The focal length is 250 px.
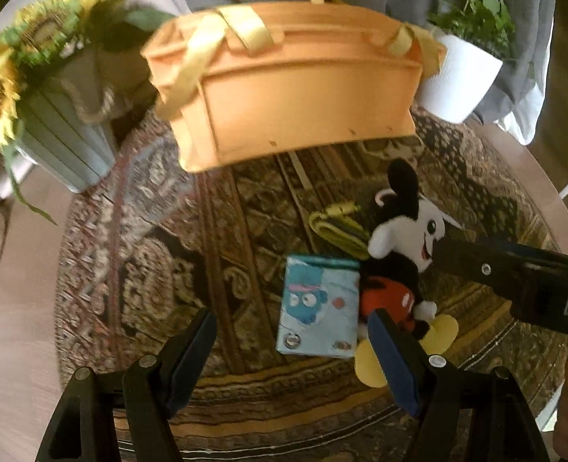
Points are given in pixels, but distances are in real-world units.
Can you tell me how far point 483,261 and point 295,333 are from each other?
118mm

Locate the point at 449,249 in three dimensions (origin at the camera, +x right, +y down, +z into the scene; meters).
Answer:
(0.088, 0.009, 0.111)

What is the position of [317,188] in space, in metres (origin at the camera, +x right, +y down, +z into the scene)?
(0.033, -0.042, 0.242)

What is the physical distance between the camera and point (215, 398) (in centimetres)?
14.7

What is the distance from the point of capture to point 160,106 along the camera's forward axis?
0.185 metres

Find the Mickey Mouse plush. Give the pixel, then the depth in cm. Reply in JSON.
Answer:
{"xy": [400, 250], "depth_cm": 15.9}

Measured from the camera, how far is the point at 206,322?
0.098m

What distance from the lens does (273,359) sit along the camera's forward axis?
0.536ft

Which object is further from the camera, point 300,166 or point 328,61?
point 300,166

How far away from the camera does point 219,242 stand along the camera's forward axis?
21.2 centimetres

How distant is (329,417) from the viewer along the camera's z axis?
0.461 ft

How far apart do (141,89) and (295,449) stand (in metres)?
0.516

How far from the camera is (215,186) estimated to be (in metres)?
0.244

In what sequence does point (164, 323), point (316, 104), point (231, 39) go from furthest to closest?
1. point (316, 104)
2. point (164, 323)
3. point (231, 39)

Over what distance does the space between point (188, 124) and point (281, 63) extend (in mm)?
99

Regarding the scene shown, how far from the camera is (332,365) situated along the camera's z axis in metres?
0.161

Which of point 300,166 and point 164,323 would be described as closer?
point 164,323
